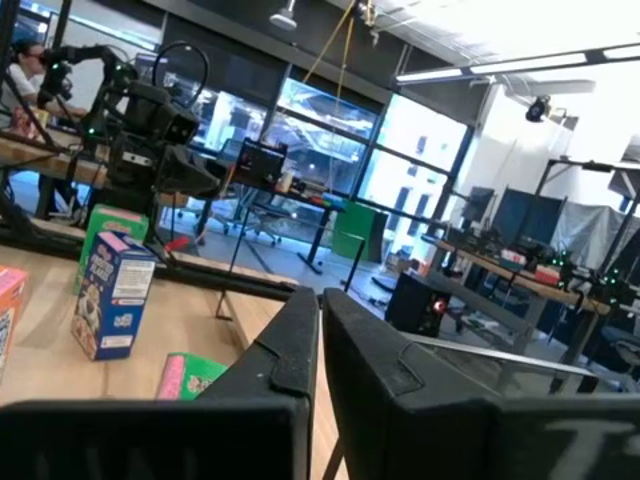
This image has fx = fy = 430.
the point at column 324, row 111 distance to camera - 421.9cm
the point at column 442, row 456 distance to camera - 4.5cm
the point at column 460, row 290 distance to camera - 346.2cm
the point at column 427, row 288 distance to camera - 345.3cm
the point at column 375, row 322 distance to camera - 8.6cm
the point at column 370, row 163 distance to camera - 447.7cm
